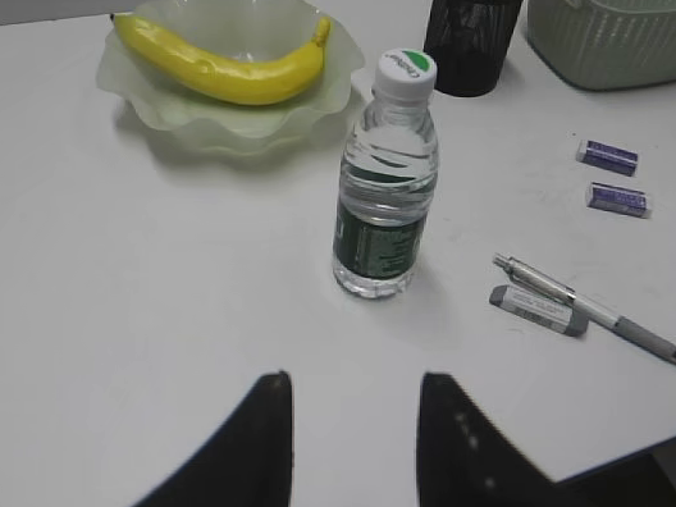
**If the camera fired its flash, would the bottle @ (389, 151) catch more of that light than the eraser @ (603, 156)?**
yes

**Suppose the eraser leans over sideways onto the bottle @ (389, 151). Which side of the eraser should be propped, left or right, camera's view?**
left

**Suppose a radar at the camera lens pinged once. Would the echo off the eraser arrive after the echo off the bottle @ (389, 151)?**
yes

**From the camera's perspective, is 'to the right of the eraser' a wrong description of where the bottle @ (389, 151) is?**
yes

